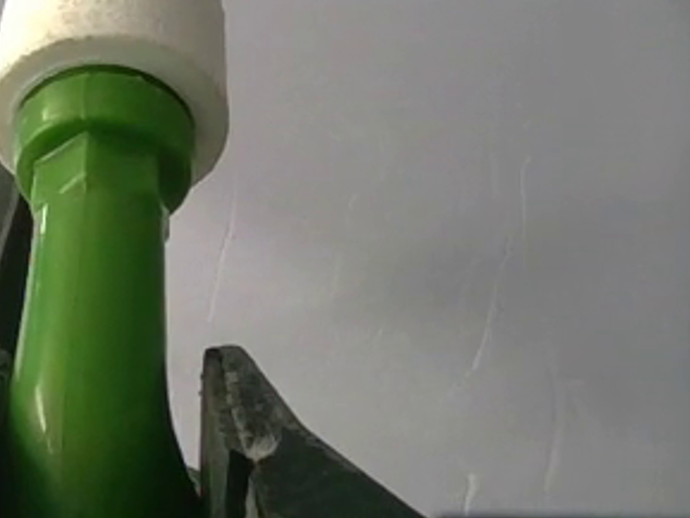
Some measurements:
Question: Estimate the distance that separates the point at <125, 108> and the point at <239, 46>. [cm] Tell me briefly.
Answer: approx 63.2 centimetres

Question: Estimate the distance that separates the point at <137, 464> and the point at <321, 211>. [cm] Tell me briefly.
Answer: approx 62.5 centimetres

Question: Estimate the distance that separates the point at <457, 113> and the point at <282, 354>. [cm] Tell me briefly.
Answer: approx 22.2 centimetres

Question: Tell me how far into the scene the point at <153, 192> sits, measured from the camera. [cm] Tell me briefly.
Answer: 14.5 centimetres or so.

Question: From this vantage point, how far off is the point at <239, 46> (cm)? Tell me briefly.
Answer: Somewhere near 76.1 centimetres.

Question: Report the depth value at the point at <282, 354>. [cm] Tell me briefly.
Answer: Around 70.9 centimetres.

Question: Which is the more distant of the point at <457, 113> and the point at <137, 464>? Tell me briefly.
Answer: That would be the point at <457, 113>.

